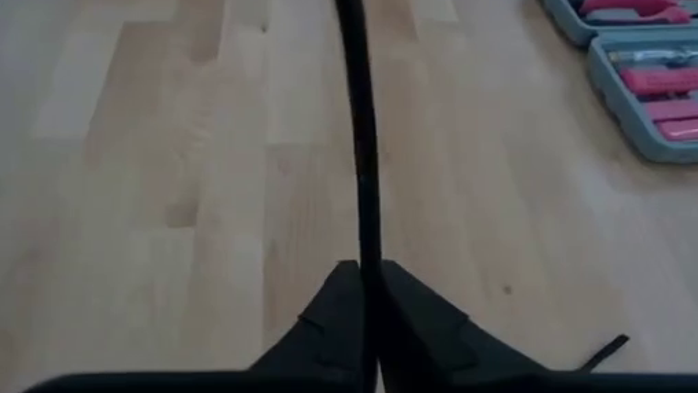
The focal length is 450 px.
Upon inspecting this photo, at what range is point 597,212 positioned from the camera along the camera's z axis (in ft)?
1.013

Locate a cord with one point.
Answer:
[357, 118]

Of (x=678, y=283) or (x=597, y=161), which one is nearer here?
(x=678, y=283)

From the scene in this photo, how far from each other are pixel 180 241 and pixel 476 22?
1.074ft

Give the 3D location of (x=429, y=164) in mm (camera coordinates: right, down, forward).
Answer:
(57, -23, 321)

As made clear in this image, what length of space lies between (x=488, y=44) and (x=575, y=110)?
0.096 meters

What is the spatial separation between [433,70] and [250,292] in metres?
0.238

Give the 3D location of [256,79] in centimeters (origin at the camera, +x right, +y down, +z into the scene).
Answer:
(-7.5, -9.4, 35.6)

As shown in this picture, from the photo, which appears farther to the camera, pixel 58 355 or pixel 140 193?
pixel 140 193

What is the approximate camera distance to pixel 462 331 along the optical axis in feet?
0.230

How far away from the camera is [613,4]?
1.386 feet

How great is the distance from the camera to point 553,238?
295mm

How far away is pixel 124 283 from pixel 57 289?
38mm

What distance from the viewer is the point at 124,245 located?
26.6 cm

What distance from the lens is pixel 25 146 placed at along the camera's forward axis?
0.988 feet

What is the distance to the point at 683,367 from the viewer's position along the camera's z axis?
0.253m

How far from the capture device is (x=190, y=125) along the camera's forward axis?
0.324m

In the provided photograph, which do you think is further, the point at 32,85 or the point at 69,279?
the point at 32,85
